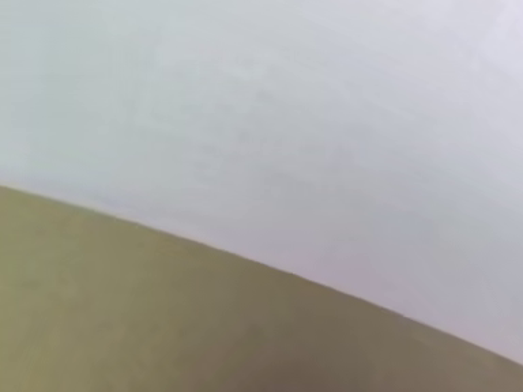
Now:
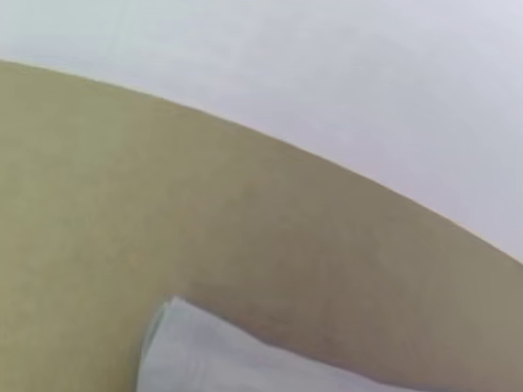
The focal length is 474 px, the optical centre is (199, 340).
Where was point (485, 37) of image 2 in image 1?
[470, 158]
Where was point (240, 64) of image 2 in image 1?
[240, 199]
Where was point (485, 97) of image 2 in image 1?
[469, 214]
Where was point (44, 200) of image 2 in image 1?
[65, 346]
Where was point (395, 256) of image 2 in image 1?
[385, 376]
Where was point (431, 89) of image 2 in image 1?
[418, 212]
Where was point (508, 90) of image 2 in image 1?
[491, 205]
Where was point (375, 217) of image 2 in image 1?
[366, 338]
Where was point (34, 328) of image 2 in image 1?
out of view
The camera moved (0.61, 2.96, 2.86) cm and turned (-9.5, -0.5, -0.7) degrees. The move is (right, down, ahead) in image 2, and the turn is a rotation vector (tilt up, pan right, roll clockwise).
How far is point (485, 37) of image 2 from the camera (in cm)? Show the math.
In image 1: (470, 158)
Lens distortion: too large to triangulate
Depth by eye ≈ 21.0 cm
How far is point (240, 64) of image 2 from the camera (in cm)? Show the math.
In image 1: (240, 199)
Lens distortion: too large to triangulate
Depth by eye ≈ 26.0 cm
